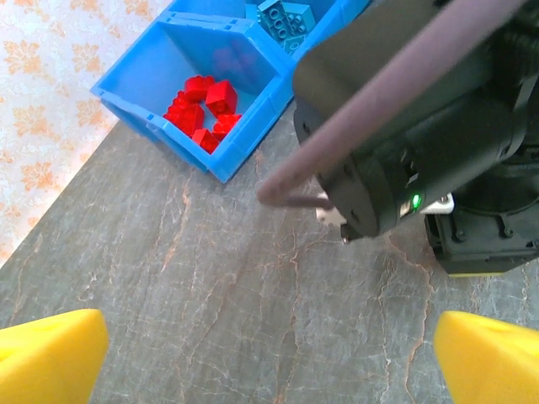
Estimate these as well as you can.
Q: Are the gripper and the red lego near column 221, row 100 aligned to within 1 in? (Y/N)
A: N
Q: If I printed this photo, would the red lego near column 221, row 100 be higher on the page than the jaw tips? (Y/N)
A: Y
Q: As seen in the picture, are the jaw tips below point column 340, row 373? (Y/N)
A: N
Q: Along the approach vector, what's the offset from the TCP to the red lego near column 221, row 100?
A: 16.0 in
